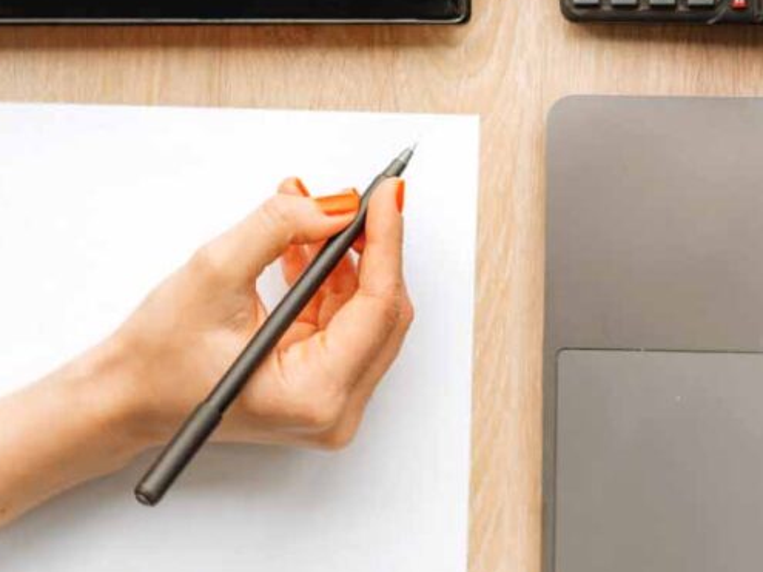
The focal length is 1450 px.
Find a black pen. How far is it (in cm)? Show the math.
Position in the image: (256, 350)
Edge pixels: (142, 503), (415, 145)
Size in pixels = √((415 − 142)² + (503 − 145)²) = 450 px
Real size ≈ 16.0 cm
Depth = focal length × real size / size in pixels = 1450 × 16.0 / 450 = 51.6 cm
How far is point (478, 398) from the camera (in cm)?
54.9
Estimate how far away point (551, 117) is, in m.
0.54
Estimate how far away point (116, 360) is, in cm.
54.2
